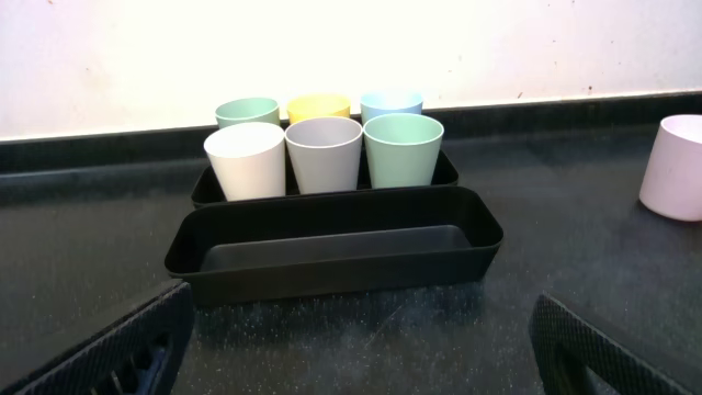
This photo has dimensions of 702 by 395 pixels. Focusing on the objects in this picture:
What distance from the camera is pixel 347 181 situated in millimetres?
354

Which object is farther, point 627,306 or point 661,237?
point 661,237

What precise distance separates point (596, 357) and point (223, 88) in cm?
50.3

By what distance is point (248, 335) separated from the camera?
26.4cm

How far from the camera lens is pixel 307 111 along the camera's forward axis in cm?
46.2

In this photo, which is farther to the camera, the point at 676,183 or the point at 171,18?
the point at 171,18

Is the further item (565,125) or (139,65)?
(565,125)

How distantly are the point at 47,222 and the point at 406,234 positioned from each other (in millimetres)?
404

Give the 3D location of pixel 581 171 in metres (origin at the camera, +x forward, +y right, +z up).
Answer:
(0.444, 0.301, 0.034)

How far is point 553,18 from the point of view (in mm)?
475

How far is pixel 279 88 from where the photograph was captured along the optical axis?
49.4 centimetres

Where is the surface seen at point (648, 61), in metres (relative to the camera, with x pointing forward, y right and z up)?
(0.518, 0.449, 0.201)

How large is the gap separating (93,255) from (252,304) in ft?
0.613

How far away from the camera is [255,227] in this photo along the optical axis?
1.123 feet

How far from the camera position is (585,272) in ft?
0.989

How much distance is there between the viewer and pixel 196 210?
322 millimetres

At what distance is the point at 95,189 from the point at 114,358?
0.487 metres

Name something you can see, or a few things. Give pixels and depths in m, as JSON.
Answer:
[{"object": "black tray", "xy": [205, 185], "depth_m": 0.384}]
